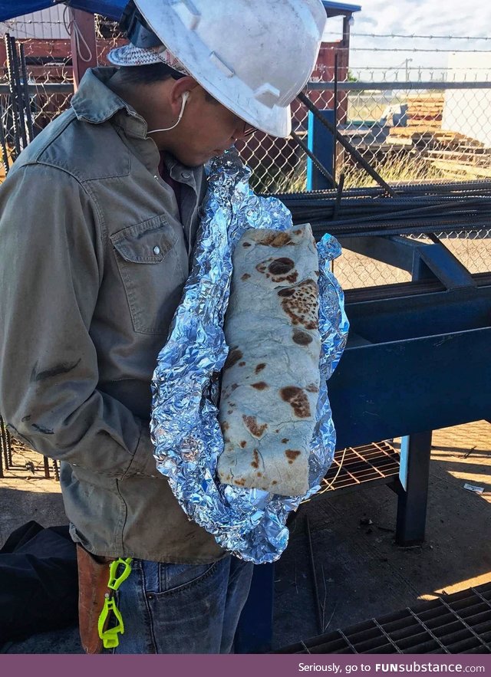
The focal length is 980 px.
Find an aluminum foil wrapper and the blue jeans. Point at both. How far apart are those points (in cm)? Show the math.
Aluminum foil wrapper: at (205, 363), depth ~ 129.3 cm
Blue jeans: at (182, 606), depth ~ 135.8 cm
Difference in the image plane ~ 34.1 cm
Depth difference = 135.8 - 129.3 = 6.5 cm
Straight-line distance = sqrt(difference in the image plane**2 + depth difference**2) = sqrt(34.1**2 + 6.5**2) = 34.7 cm
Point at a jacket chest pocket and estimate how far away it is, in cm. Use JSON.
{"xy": [150, 272], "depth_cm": 125.5}
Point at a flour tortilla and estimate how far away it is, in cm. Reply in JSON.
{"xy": [271, 362], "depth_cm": 131.3}
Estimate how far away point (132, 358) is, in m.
1.27
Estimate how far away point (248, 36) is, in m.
1.24
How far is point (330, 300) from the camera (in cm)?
147.5
